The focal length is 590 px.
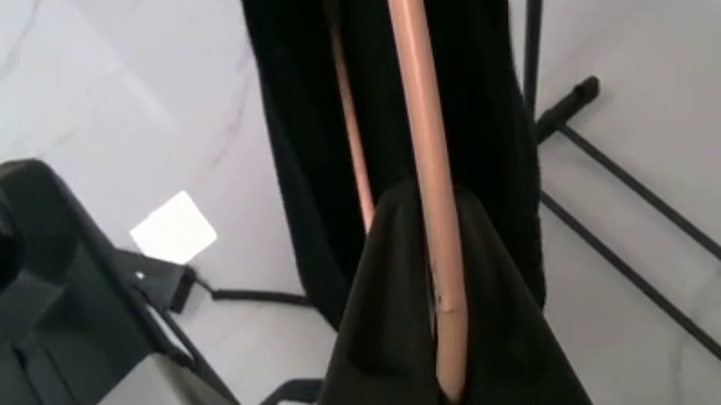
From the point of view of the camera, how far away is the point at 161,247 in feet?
4.166

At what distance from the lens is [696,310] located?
3.292 ft

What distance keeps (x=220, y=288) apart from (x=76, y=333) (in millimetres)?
829

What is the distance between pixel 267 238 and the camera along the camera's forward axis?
4.046ft

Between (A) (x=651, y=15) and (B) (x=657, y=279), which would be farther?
(A) (x=651, y=15)

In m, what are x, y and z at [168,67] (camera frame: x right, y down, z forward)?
(-0.483, -0.339, 1.479)

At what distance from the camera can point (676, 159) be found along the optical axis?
1.129 meters

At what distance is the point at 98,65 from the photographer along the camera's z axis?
152.0 cm

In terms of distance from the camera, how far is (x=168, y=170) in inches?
53.12

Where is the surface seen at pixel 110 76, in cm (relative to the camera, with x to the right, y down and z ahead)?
(-63.6, -32.1, 149.8)

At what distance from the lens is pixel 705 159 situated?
3.657ft

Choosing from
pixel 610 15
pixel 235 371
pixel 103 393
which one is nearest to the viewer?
pixel 103 393

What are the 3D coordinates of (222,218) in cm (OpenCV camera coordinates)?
(-30.0, 3.6, 127.3)

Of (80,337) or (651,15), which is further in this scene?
(651,15)

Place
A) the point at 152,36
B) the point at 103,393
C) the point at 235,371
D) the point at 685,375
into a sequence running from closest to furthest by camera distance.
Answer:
the point at 103,393
the point at 685,375
the point at 235,371
the point at 152,36

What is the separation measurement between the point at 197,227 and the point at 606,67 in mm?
952

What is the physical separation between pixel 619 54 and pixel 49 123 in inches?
53.63

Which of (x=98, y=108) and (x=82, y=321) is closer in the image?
(x=82, y=321)

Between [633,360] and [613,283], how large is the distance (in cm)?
14.1

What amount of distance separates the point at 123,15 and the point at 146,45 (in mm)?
144

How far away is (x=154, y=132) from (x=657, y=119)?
3.671 ft

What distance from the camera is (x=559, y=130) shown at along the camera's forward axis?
1199mm

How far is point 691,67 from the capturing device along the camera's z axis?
47.22 inches
